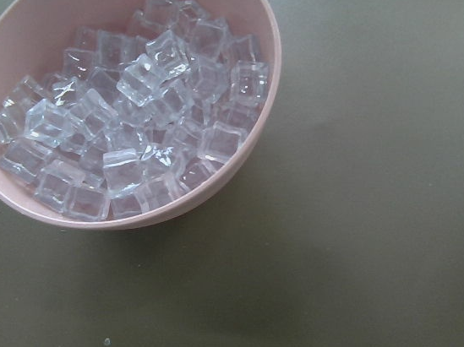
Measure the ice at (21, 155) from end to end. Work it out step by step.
True size ≈ 2.6 cm
Edge pixels: (7, 147), (41, 167)
Apparent size = √((41 − 7)² + (167 − 147)²) = 39 px
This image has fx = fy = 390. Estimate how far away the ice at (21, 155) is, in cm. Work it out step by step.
Depth = focal length × true size / apparent size = 390 × 2.6 / 39 = 26.0 cm
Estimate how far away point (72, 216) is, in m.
0.232
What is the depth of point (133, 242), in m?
0.299
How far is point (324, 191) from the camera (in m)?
0.279
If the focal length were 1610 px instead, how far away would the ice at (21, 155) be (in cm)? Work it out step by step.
Depth = focal length × true size / apparent size = 1610 × 2.6 / 39 = 107.3 cm
